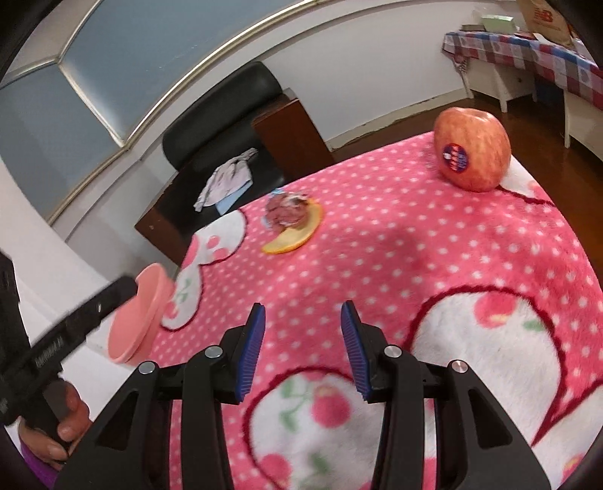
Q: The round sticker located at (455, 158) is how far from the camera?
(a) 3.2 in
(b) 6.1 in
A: b
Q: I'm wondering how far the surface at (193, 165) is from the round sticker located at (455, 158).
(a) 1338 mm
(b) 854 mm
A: a
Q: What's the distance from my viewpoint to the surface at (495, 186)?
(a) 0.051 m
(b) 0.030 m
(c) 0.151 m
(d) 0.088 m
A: c
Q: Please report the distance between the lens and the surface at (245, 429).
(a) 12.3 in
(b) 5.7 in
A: b
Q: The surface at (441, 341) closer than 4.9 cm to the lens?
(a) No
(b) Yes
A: a
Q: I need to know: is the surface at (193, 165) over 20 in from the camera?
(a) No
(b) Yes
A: b
